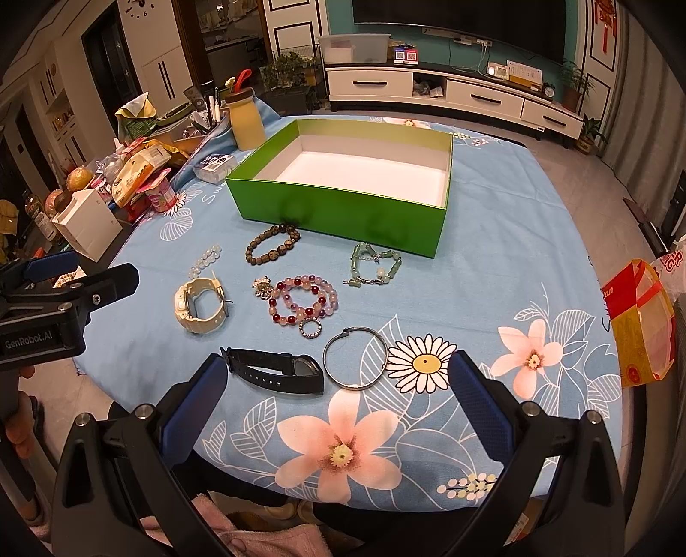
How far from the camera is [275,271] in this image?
11.99 inches

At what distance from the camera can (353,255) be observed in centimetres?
29.6

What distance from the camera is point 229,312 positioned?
277 millimetres

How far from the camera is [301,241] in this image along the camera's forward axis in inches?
12.95

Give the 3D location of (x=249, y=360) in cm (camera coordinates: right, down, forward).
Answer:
(-8.6, 7.8, 23.5)

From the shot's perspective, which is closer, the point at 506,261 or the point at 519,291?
the point at 519,291

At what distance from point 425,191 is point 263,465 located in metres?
0.399

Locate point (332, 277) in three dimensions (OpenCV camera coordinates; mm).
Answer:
(-7, -2, 293)

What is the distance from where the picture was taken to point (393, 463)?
0.577 ft

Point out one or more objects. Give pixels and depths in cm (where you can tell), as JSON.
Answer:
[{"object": "bangle", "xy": [355, 364]}, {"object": "black watch", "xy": [275, 371]}, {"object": "bench", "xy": [515, 240], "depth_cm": 30.1}, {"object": "green box", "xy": [343, 202], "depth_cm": 27.5}]

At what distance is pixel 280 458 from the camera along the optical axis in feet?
0.609

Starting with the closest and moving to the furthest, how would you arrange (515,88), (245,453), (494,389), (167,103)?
(494,389) → (245,453) → (515,88) → (167,103)

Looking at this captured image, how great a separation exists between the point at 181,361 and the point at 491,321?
33.7 centimetres

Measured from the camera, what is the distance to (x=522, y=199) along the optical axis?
349 mm

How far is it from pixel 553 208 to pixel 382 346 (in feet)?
1.295

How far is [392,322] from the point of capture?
0.834 ft

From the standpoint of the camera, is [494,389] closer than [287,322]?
Yes

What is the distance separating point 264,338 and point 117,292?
16.3 cm
